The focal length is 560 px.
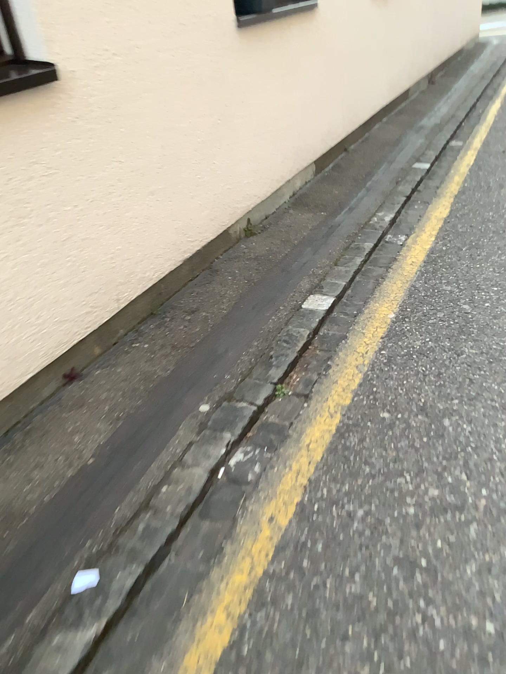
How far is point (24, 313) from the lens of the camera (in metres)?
1.89

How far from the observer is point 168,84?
2430 millimetres

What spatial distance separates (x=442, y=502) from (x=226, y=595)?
0.63m

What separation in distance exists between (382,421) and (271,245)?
1546 millimetres

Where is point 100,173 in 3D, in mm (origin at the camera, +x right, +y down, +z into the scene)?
(-577, -594, 2127)

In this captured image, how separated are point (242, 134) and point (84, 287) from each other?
148 centimetres

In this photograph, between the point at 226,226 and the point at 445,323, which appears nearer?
the point at 445,323

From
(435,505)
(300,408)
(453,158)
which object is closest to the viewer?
(435,505)

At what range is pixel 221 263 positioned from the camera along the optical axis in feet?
9.79

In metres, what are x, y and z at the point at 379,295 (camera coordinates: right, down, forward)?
(0.60, -0.16, 2.62)

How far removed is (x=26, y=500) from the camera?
65.3 inches

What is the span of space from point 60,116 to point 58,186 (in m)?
0.24

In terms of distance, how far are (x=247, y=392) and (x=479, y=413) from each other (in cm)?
78

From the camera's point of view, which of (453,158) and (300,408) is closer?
(300,408)

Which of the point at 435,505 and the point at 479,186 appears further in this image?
the point at 479,186

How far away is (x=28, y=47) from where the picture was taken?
1.79m

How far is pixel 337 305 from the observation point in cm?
257

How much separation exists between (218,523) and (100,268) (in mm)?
1138

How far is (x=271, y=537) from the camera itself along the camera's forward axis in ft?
4.90

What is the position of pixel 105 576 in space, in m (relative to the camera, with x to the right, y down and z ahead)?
(-0.37, 0.62, 1.41)

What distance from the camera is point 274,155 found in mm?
3543

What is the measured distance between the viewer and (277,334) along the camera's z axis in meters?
2.34

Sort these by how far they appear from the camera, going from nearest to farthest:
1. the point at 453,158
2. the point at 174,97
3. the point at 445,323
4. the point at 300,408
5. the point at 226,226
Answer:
the point at 300,408, the point at 445,323, the point at 174,97, the point at 226,226, the point at 453,158
